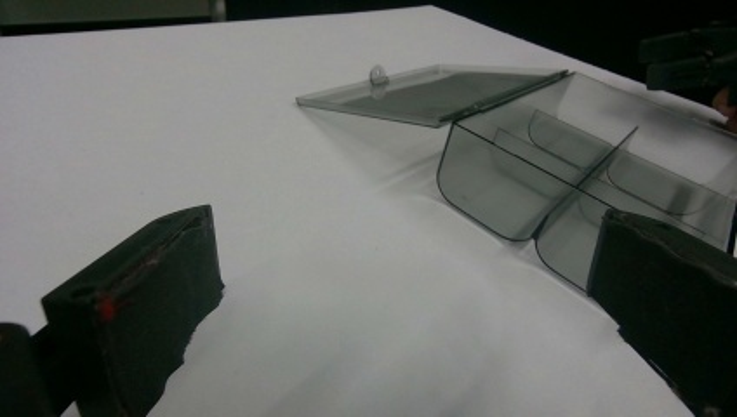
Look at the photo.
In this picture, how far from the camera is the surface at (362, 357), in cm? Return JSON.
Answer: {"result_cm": 13.2}
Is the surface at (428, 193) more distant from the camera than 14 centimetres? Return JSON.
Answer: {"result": true}
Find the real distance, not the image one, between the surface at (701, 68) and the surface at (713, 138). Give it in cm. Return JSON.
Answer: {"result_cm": 10.4}
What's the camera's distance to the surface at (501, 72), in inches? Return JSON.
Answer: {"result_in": 15.9}
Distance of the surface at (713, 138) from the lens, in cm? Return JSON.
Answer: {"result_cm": 25.6}
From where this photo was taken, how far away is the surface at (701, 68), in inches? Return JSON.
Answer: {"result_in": 12.5}
